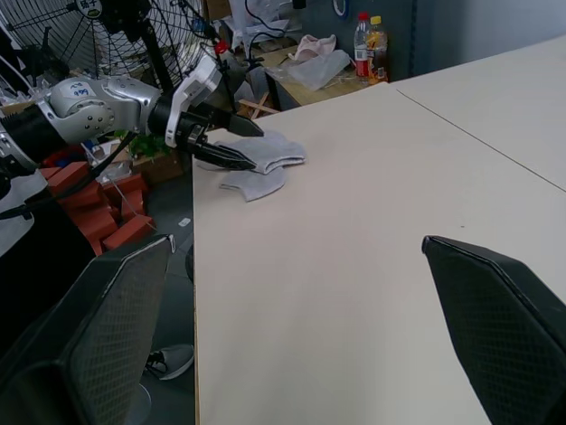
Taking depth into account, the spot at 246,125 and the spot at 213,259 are 20.6 cm apart.
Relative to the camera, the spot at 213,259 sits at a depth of 38.2 cm.
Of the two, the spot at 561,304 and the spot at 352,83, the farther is the spot at 352,83.
